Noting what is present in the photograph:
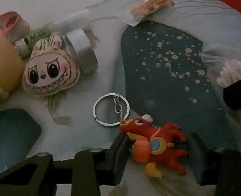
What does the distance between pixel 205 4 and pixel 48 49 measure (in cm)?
18.9

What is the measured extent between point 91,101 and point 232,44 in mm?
149

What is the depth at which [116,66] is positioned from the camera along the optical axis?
0.715 feet

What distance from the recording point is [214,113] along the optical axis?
0.591 ft

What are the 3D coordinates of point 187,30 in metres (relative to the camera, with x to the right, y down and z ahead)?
(0.069, -0.070, 0.236)

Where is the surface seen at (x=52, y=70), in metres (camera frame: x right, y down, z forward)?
(-0.057, -0.022, 0.193)

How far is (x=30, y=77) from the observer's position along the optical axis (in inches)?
7.71

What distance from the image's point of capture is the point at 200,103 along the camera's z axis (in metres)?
0.186

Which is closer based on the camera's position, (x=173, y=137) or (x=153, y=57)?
(x=173, y=137)

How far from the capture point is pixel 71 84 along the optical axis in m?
0.201

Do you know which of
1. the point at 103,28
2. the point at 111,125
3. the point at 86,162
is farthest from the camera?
the point at 103,28

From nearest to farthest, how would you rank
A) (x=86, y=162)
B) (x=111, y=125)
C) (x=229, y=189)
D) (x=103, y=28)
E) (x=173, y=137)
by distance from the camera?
(x=229, y=189) → (x=86, y=162) → (x=173, y=137) → (x=111, y=125) → (x=103, y=28)

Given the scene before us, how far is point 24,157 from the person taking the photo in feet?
0.585

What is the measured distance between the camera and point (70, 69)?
0.646 feet

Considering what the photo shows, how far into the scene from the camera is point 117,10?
0.870 ft

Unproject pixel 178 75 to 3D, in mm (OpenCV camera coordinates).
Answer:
(50, -19, 203)

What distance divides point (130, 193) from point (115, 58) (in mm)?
123

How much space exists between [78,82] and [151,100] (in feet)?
0.223

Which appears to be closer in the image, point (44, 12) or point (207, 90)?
point (207, 90)

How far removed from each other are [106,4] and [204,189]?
0.230m

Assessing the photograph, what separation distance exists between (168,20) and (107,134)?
0.142 metres

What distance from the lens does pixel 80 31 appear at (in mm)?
195

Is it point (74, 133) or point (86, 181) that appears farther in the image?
point (74, 133)
